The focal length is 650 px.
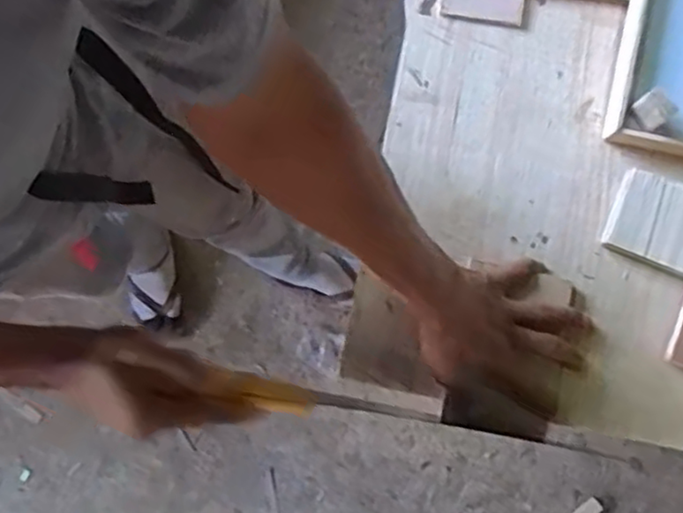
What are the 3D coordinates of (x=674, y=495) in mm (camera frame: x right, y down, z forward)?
(697, 500, 1371)

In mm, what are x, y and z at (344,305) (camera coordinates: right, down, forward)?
(7, 104, 1409)

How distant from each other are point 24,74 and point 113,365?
9.17 inches

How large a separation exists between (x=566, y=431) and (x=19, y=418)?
3.809 ft

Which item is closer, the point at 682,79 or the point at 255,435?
the point at 682,79

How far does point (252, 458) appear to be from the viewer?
1.378 metres

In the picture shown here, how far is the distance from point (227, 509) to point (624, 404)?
100.3 centimetres

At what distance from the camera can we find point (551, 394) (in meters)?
0.573

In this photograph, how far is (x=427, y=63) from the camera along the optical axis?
0.633m

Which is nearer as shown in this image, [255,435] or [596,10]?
[596,10]

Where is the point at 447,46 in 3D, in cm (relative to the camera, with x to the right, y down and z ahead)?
(10.4, -20.6, 63.3)

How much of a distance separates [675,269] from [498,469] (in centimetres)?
90.9

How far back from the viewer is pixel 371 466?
1365 millimetres

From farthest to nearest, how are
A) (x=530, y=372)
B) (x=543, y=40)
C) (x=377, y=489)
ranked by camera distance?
1. (x=377, y=489)
2. (x=543, y=40)
3. (x=530, y=372)

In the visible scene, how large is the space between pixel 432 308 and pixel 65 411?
1.163m

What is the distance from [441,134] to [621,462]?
1.041m

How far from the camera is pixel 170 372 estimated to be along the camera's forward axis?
1.564 ft

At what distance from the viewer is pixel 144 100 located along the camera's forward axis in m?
0.592

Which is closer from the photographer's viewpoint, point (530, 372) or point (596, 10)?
point (530, 372)

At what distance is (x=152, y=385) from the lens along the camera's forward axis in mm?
477

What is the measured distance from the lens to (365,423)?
4.511ft

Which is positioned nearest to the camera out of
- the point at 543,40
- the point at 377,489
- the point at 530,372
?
the point at 530,372

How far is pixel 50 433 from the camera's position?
141.5 cm
